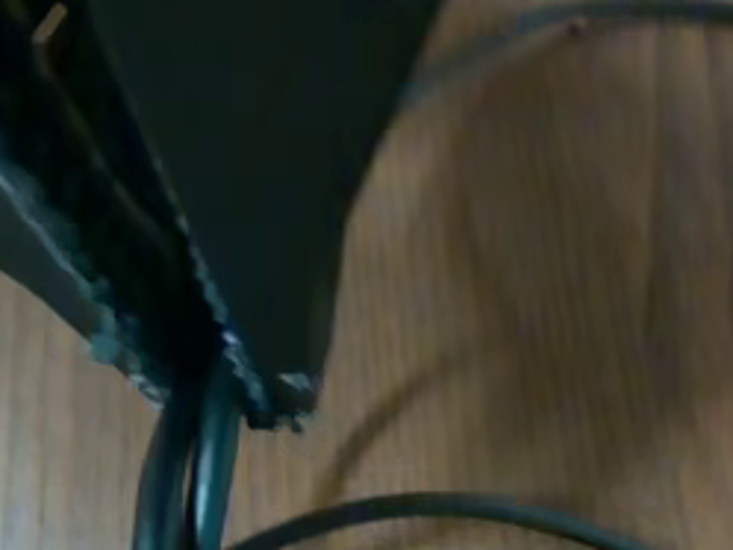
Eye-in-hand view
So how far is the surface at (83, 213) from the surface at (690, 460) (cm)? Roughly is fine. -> 18 cm
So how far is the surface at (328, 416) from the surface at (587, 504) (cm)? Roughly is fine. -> 6 cm
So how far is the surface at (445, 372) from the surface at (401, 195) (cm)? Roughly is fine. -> 5 cm
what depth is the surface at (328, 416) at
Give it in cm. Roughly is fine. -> 22 cm
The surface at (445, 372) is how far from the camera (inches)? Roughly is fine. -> 9 in
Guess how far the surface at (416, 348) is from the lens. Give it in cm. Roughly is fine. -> 23 cm
